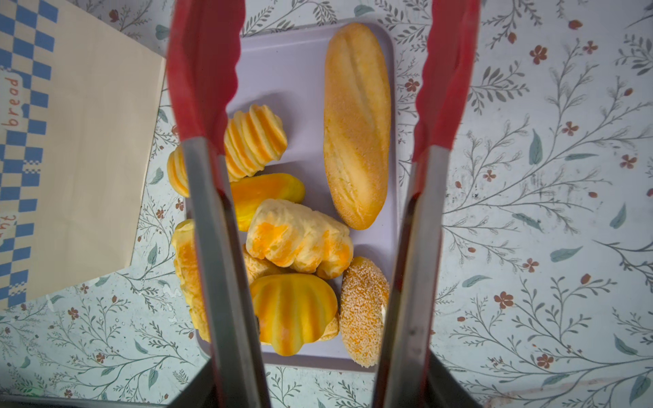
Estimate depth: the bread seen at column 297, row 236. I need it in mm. 213 mm
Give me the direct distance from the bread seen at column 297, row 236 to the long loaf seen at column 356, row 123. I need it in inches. 4.5 in
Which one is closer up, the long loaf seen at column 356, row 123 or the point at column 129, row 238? the long loaf seen at column 356, row 123
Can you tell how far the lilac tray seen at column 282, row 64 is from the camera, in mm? 275 mm
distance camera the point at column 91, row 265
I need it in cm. 28.5 cm
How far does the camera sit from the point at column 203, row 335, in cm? 27.1 cm
